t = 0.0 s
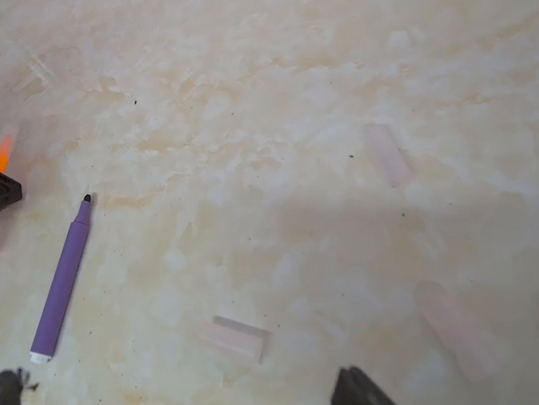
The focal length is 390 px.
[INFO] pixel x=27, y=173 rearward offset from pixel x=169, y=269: 0.074 m
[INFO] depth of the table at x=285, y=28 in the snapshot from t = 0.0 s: 0.337 m
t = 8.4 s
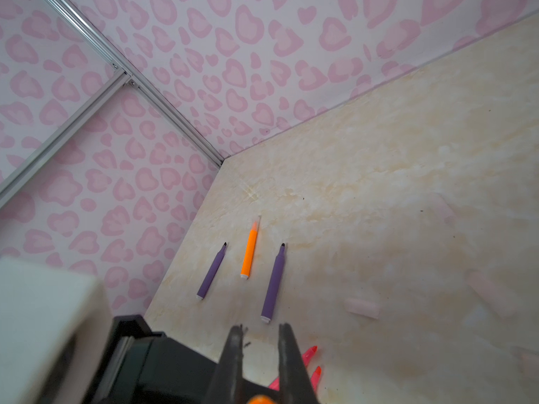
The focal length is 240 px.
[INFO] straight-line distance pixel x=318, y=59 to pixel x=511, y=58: 0.321 m
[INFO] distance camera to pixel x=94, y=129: 0.649 m
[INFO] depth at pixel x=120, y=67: 0.694 m
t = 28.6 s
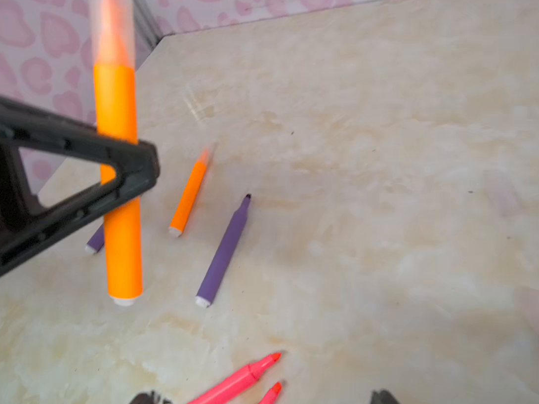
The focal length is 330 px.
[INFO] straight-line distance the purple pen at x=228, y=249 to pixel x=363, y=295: 0.135 m
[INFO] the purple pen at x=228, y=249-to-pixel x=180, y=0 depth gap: 0.369 m
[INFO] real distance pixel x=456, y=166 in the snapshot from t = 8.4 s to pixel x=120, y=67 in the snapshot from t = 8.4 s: 0.856 m
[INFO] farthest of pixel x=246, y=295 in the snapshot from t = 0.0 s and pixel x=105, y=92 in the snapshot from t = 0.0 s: Pixel x=105, y=92 in the snapshot from t = 0.0 s
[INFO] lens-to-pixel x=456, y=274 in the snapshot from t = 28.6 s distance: 0.251 m
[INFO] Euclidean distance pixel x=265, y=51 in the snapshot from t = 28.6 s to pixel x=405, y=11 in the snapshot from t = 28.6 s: 0.206 m
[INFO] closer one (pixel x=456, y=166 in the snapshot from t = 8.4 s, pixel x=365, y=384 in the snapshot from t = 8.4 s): Pixel x=365, y=384 in the snapshot from t = 8.4 s
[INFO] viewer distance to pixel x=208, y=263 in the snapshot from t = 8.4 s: 0.542 m
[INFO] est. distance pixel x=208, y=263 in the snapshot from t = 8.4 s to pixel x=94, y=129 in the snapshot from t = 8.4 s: 0.498 m
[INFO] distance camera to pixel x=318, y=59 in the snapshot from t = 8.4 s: 0.544 m
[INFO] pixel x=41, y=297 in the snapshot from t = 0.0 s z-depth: 0.287 m
